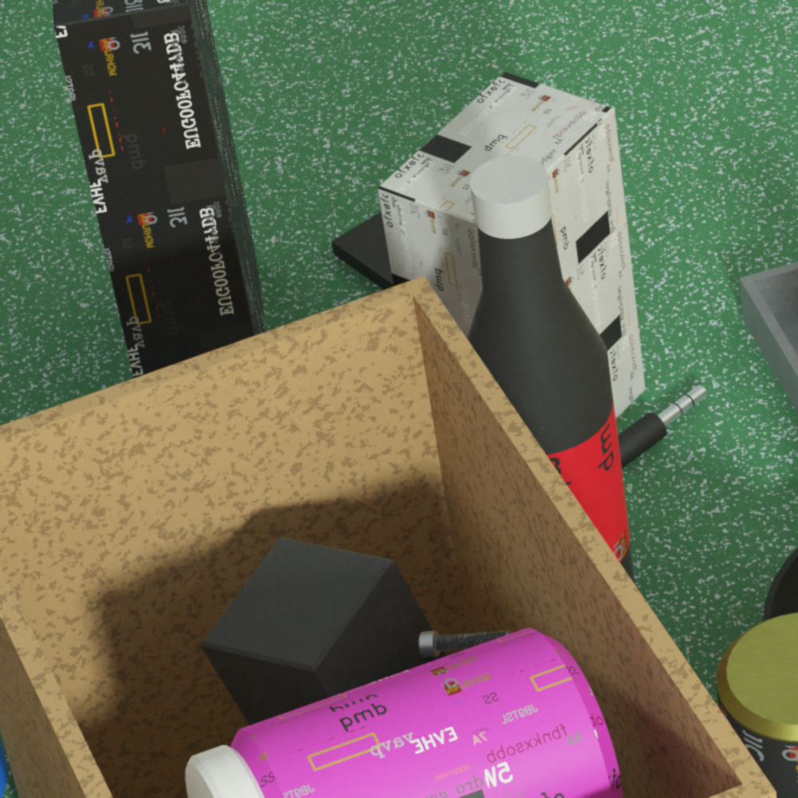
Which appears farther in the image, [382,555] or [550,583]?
[382,555]

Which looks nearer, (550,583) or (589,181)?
(550,583)

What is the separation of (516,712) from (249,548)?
24.9cm

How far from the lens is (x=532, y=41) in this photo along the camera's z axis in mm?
1905

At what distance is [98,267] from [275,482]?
390 mm

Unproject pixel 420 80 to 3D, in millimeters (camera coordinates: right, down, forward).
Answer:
(11, -160, 1893)

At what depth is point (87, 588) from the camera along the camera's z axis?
144.1cm

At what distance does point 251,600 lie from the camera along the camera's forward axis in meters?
1.39

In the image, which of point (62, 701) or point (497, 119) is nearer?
point (62, 701)

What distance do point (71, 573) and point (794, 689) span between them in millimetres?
278

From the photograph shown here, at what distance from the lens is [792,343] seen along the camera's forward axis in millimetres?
1700

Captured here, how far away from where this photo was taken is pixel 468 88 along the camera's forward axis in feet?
6.18

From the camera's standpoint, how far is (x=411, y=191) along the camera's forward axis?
1.56 metres

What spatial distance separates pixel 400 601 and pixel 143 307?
0.803 feet

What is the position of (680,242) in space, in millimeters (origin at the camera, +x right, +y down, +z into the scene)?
(132, -74, 1770)

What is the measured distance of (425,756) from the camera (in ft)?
4.02

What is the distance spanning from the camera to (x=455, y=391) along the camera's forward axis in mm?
1404
